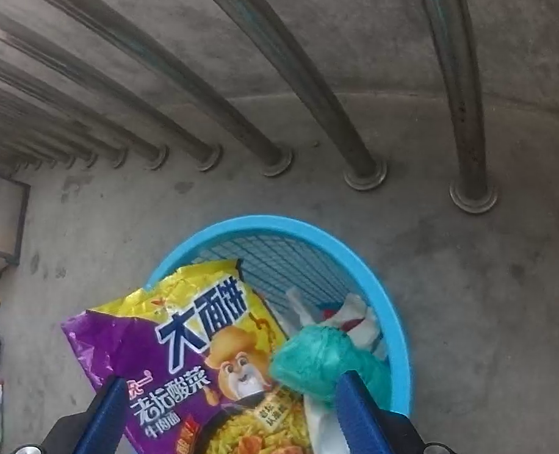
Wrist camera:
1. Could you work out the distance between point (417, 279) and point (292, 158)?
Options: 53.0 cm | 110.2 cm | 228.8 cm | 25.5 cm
25.5 cm
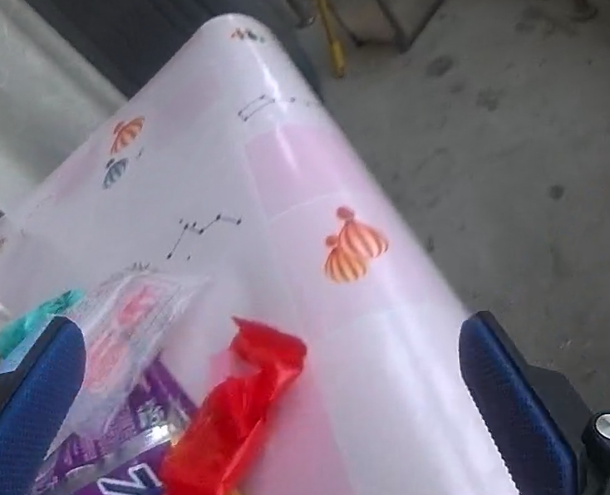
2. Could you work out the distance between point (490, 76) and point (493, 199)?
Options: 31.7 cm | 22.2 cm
31.7 cm
